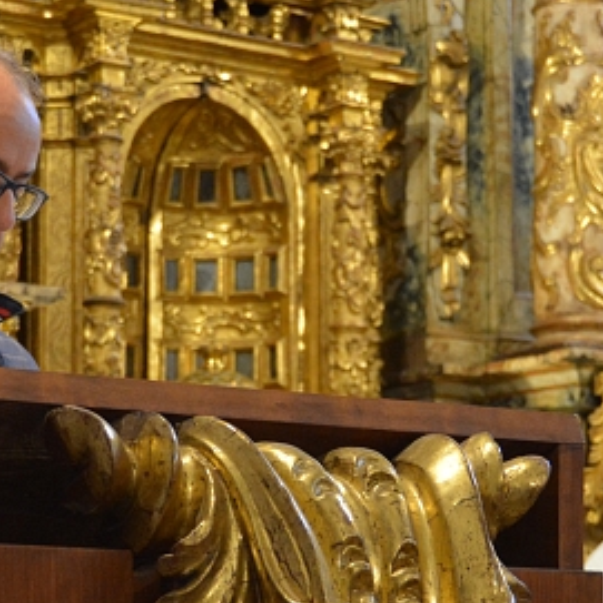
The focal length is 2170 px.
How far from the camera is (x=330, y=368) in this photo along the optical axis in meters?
7.45

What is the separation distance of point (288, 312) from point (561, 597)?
6105mm

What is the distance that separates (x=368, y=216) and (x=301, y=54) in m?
0.62

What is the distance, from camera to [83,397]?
136 cm

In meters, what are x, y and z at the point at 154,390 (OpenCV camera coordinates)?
(-0.09, 0.06, 1.40)

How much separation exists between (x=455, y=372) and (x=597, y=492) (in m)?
0.73

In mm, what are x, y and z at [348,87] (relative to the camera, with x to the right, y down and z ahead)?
(164, -744, 7650)

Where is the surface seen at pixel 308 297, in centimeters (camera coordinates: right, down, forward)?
(2, -2, 763)

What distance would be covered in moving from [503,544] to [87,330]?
5.31 metres

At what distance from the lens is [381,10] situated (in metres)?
7.97

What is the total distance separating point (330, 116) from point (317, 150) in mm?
128

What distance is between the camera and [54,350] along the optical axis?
273 inches

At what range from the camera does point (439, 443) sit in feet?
4.72

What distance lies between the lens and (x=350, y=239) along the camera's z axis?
758cm

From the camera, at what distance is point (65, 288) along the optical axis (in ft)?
22.9

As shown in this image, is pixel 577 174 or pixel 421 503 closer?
pixel 421 503

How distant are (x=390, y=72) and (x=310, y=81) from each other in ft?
0.93

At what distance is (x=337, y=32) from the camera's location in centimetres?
766

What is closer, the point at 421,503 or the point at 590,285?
the point at 421,503

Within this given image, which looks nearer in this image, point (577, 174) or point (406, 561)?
point (406, 561)

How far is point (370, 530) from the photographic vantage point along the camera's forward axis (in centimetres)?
137
